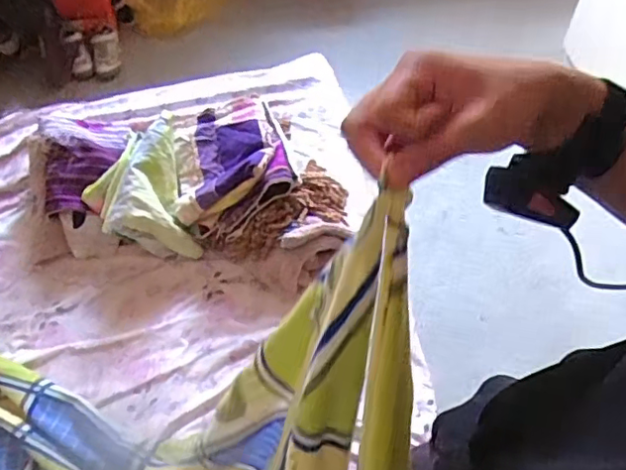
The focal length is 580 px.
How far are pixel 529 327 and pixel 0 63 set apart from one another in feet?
5.65

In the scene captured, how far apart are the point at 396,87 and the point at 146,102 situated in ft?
3.15

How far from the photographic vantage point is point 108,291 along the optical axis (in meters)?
1.02

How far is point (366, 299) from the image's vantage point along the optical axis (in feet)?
1.31

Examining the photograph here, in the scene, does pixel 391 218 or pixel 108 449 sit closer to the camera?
pixel 391 218

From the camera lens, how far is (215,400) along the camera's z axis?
907 mm

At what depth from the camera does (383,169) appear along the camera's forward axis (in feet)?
1.15

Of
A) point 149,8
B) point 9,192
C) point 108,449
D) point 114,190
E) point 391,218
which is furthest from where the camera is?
point 149,8

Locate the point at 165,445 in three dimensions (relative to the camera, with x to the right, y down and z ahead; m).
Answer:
(-0.211, 0.302, 0.832)

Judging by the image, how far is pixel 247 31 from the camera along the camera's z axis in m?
1.93

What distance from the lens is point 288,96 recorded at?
1.15 meters

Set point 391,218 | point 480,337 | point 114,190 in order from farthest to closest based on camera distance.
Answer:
point 480,337, point 114,190, point 391,218

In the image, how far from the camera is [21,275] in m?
1.04

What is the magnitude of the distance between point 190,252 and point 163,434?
0.996 feet

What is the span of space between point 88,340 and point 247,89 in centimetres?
56.9

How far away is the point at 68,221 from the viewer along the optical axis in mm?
1011

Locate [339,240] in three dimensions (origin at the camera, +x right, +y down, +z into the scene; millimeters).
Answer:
(43, 9, 958)

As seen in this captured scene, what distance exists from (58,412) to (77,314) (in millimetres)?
175

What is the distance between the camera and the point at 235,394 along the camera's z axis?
23.27 inches

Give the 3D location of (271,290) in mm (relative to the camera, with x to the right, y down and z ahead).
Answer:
(-72, 96, 1009)

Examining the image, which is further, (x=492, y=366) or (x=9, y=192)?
(x=492, y=366)

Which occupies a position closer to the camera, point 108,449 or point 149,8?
point 108,449

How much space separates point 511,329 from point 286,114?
72.2 cm
